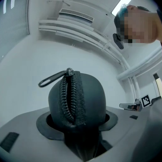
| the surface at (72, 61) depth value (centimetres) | 95.3 |
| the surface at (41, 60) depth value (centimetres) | 67.1 |
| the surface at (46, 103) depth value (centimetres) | 49.7 |
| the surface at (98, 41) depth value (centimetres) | 117.2 |
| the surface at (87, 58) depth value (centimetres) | 120.9 |
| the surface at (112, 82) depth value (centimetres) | 126.1 |
